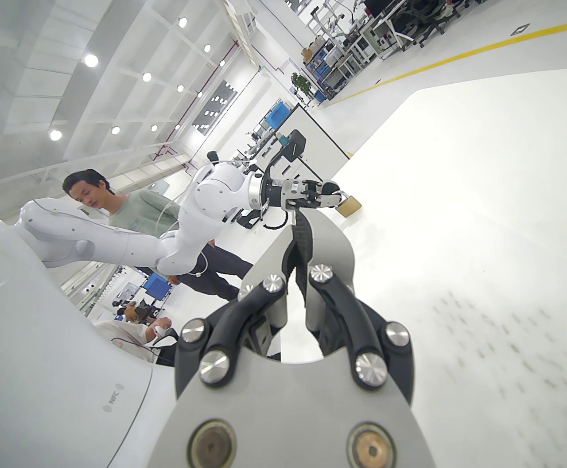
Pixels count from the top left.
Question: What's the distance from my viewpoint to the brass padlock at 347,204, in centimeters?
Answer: roughly 44.0 cm

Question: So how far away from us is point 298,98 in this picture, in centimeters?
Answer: roughly 558.8 cm

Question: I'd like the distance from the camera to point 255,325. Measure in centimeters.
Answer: roughly 7.5 cm

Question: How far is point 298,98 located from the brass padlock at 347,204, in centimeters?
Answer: roughly 611.4 cm

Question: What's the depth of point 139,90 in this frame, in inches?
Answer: roughly 150.9 in

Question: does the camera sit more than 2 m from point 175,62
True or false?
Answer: true

